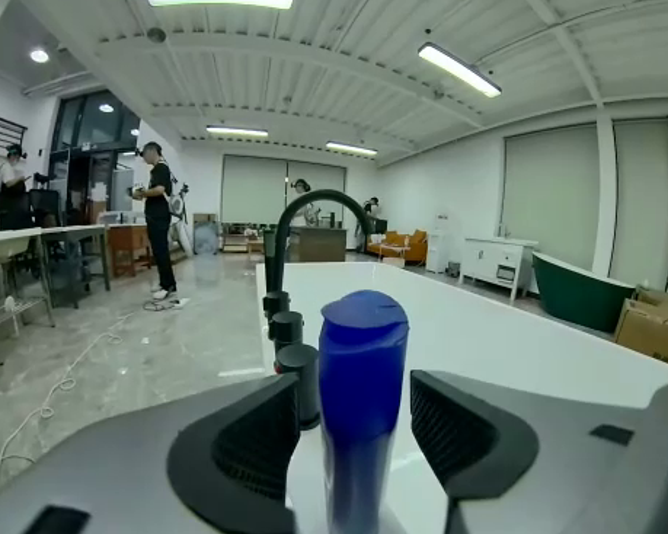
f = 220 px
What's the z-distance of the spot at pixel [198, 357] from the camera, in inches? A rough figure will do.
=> About 46 in.
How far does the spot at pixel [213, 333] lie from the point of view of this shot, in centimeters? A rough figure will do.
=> About 145 cm.
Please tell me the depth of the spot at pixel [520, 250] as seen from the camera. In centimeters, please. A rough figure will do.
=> About 222 cm.
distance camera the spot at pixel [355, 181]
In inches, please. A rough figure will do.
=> About 208 in.
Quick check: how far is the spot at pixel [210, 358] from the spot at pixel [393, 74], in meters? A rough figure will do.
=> About 3.48 m.
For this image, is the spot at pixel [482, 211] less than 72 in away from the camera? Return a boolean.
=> False
